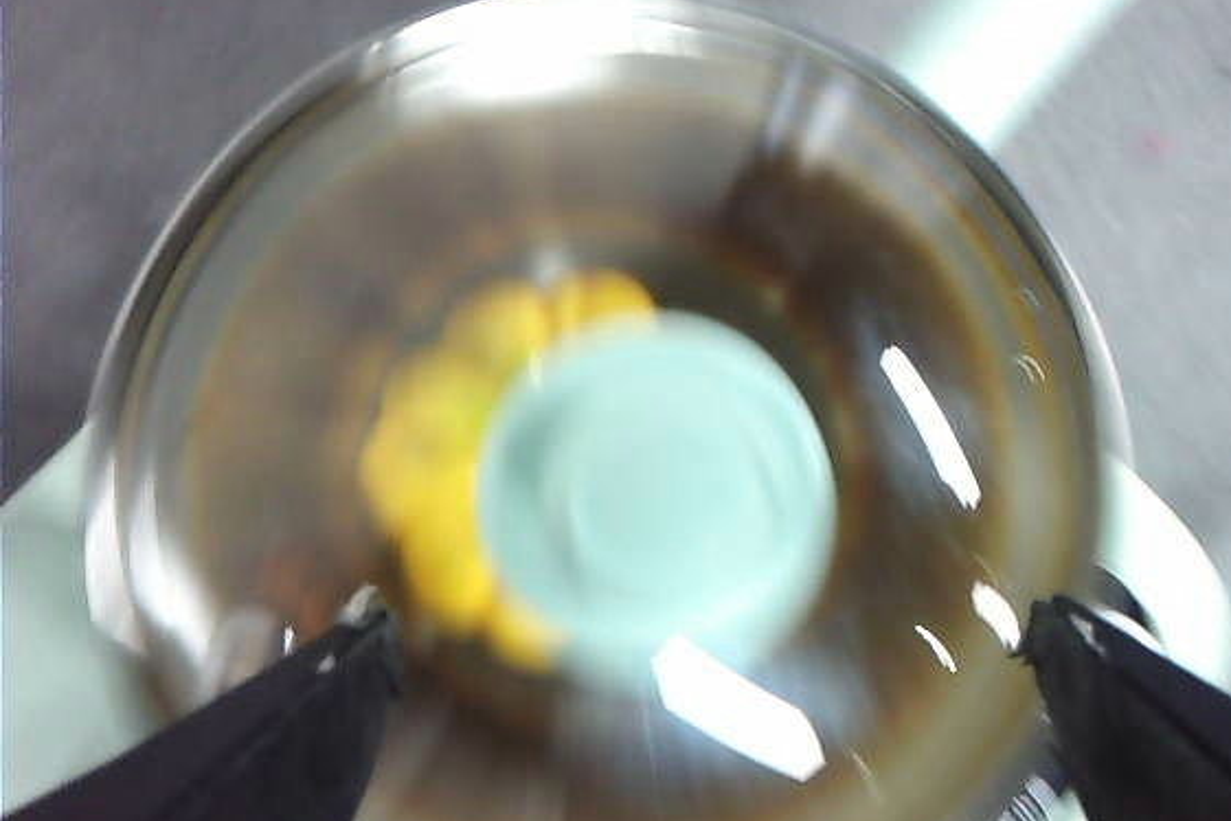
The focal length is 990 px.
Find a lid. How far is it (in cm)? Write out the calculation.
Location: (407, 358)
Edge pixels: (105, 444), (1095, 459)
Span in the image = √((1095 − 105)² + (459 − 444)²) = 990 px
Actual span ≈ 15.3 cm
Depth = focal length × actual span ÷ span in the image = 990 × 15.3 ÷ 990 = 15.3 cm
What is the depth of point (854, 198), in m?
0.163
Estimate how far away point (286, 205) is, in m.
0.147
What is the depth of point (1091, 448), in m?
0.170
